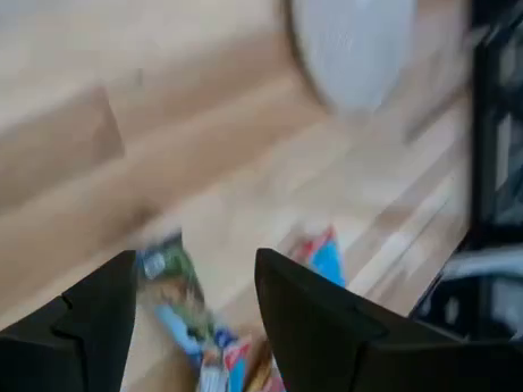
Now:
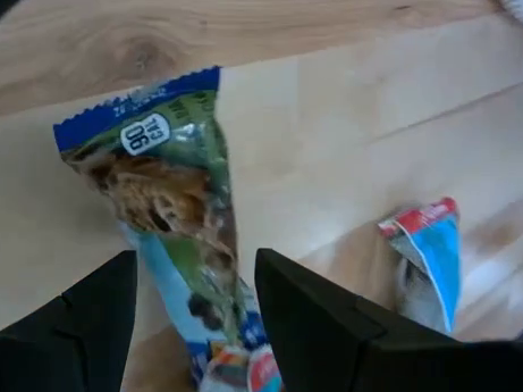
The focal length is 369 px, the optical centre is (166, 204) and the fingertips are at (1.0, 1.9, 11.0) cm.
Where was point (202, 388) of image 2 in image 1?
[201, 377]
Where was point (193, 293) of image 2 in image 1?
[188, 326]
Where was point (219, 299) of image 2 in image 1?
[201, 326]
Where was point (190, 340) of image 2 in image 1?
[190, 353]
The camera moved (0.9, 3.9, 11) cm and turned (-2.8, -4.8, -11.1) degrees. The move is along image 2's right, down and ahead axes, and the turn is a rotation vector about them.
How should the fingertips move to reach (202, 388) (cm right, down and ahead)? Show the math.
In image 1: (201, 377)
Lens distortion: small, but the point shifts too little to triangulate reliably
Depth by eye: about 13.2 cm
Right of the camera = (x - centre x) * depth / focal length = (202 - 166) * 13.2 / 369 = 1.3 cm
Down from the camera = (y - centre y) * depth / focal length = (388 - 204) * 13.2 / 369 = 6.6 cm
From the fingertips = (right, down, depth) - fingertips = (1.3, 6.6, 13.2) - (1.0, 1.9, 11.0) = (0.3, 4.7, 2.2) cm
Between the fingers? no
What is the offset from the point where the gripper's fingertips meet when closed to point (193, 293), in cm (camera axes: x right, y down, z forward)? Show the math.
In image 1: (188, 326)
Lens distortion: small, but the point shifts too little to triangulate reliably
Depth by eye: about 11.8 cm
Right of the camera = (x - centre x) * depth / focal length = (193 - 166) * 11.8 / 369 = 0.9 cm
Down from the camera = (y - centre y) * depth / focal length = (293 - 204) * 11.8 / 369 = 2.8 cm
From the fingertips = (right, down, depth) - fingertips = (0.9, 2.8, 11.8) - (1.0, 1.9, 11.0) = (-0.1, 0.9, 0.8) cm
Between the fingers? maybe
